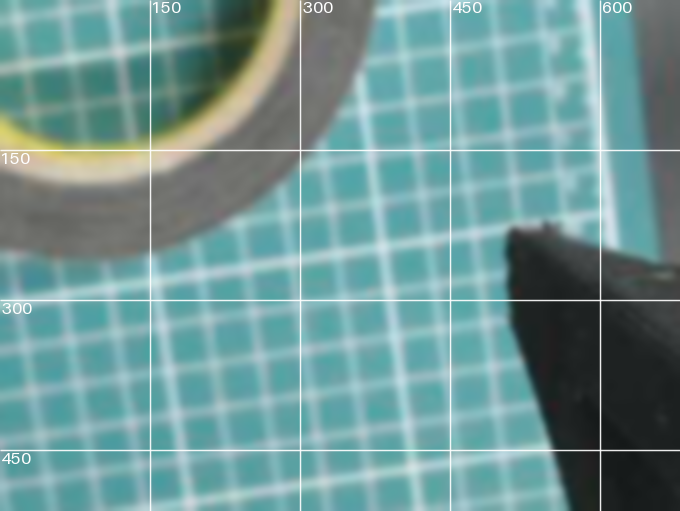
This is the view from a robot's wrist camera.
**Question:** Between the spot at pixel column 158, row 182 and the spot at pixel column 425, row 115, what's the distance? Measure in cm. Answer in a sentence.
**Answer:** The Euclidean distance from the spot at pixel column 158, row 182 to the spot at pixel column 425, row 115 measures 6.2 cm.

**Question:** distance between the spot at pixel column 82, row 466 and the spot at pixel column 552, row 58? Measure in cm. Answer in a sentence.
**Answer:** In the real scene, the spot at pixel column 82, row 466 and the spot at pixel column 552, row 58 are separated by 13.4 cm, point to point.

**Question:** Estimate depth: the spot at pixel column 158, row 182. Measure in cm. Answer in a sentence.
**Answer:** The camera sees the spot at pixel column 158, row 182 at a depth of 29.7 cm.

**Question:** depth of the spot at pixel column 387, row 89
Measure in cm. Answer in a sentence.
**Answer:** Seen from the camera, the spot at pixel column 387, row 89 lies at a depth of 32.1 cm.

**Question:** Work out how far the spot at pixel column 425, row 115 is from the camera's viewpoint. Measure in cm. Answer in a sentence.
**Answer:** The z-distance from the camera to the spot at pixel column 425, row 115 is 32.3 cm.

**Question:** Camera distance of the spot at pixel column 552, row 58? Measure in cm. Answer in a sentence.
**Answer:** The estimated depth of the spot at pixel column 552, row 58 from the camera is 32.3 cm.

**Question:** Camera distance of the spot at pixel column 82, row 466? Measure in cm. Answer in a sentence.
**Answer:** From the viewpoint of this photo, the spot at pixel column 82, row 466 is 33.0 cm away.

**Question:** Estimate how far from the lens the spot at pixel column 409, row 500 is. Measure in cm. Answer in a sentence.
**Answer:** Looking through the camera, the spot at pixel column 409, row 500 is about 33.7 cm away.

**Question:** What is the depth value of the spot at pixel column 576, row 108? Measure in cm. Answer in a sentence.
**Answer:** The scene depth at the spot at pixel column 576, row 108 is 32.5 cm.

